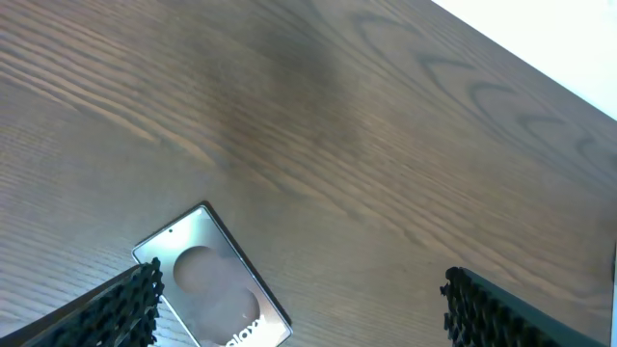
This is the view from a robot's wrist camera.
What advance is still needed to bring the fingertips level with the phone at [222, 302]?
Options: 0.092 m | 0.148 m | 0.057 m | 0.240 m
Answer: 0.148 m
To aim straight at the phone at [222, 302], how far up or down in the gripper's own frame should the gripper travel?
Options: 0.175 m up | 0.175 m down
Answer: 0.175 m down
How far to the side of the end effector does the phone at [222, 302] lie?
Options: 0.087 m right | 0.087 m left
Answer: 0.087 m left
